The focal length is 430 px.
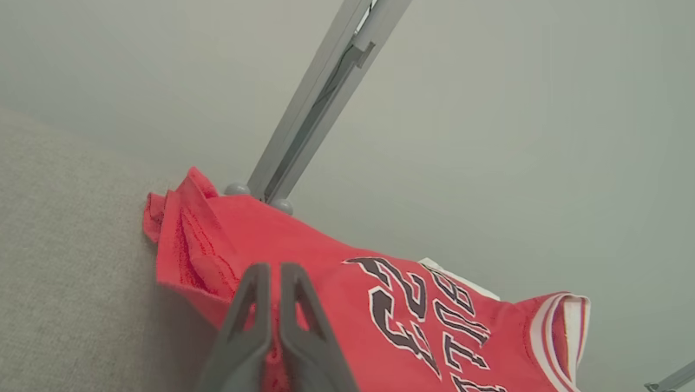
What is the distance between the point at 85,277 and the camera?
19.8 centimetres

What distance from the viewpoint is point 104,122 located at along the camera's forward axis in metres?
0.569

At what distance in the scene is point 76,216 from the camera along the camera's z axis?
23.2 cm

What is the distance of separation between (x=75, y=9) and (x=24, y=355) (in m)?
0.495

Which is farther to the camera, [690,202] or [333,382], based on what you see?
[690,202]

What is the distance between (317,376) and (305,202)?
0.633 meters

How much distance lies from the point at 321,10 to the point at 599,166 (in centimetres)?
49.5

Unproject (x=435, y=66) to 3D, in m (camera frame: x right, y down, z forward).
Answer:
(0.114, -0.172, 0.617)

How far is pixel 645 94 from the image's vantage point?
0.679 meters

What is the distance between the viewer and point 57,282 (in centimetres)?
18.6

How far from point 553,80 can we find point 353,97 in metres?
0.276

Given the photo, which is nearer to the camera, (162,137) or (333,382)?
(333,382)

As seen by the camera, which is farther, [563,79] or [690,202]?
[690,202]

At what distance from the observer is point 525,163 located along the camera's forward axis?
0.712 metres

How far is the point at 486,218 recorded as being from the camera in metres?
0.757

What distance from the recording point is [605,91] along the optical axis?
0.670 m

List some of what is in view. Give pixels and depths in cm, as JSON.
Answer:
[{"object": "grey metal post", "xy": [335, 62], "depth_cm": 59.0}]

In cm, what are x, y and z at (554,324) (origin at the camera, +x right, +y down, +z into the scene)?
(18.1, 11.3, 39.0)
